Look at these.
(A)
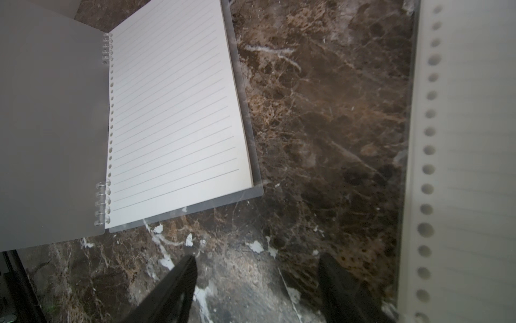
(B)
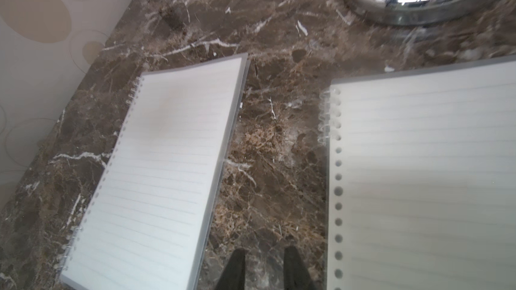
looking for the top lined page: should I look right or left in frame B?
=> left
